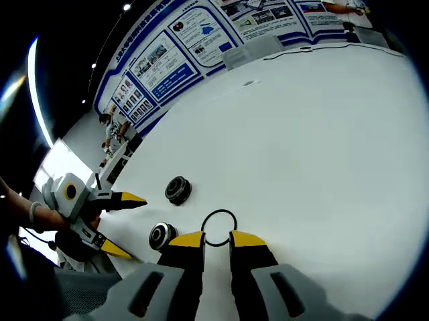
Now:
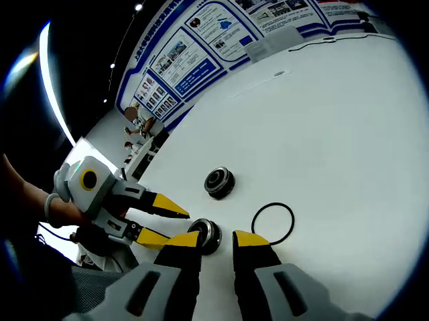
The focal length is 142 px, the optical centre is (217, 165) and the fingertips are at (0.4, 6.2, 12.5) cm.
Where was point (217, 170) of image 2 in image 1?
[175, 179]
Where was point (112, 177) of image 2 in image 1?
[86, 190]
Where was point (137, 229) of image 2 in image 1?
[102, 239]
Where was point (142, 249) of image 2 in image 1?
[111, 256]
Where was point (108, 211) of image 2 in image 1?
[83, 220]
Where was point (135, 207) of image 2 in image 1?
[106, 209]
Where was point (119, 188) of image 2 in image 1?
[93, 196]
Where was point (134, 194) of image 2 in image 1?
[106, 196]
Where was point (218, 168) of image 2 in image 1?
[177, 177]
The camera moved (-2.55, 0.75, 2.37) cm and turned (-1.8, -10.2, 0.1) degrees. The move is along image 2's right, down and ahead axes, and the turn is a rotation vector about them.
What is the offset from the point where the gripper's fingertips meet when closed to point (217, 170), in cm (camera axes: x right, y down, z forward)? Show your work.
Match in image 1: (175, 179)
Lens distortion: small
Corrected for the turn = (175, 179) rotated by (1.8, 10.2, -0.1) degrees = (201, 174)
Parallax in x = 201 - 217 = -16 px
Pixels from centre = 201 - 217 = -16 px
Depth = (focal length · move right - pixels from centre · move ahead) / parallax = (142 · (-2.55) - (-16) · 2.37) / (-16) = (-362.1 - (-37.92)) / (-16) = -324.18 / (-16) = 20.3 cm
Right of the camera = (x - centre x) · depth / focal length = (217 - 217) · 20.3 / 142 = 0.0 cm
Down from the camera = (y - centre y) · depth / focal length = (170 - 165) · 20.3 / 142 = 0.7 cm
Offset = (right, down, depth) - fingertips = (0.0, 0.7, 20.3) - (0.4, 6.2, 12.5) = (-0.4, -5.5, 7.8) cm
If I closed now, would that point be between the fingertips? no
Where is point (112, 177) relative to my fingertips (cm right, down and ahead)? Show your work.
Match in image 1: (86, 190)
Lens distortion: too large to triangulate
Depth by eye ≈ 16.6 cm
Right of the camera ≈ -15.3 cm
Down from the camera ≈ 1.8 cm
Offset = (right, down, depth) - fingertips = (-15.3, 1.8, 16.6) - (0.4, 6.2, 12.5) = (-15.7, -4.4, 4.1) cm
If I closed now, would that point be between the fingertips? no
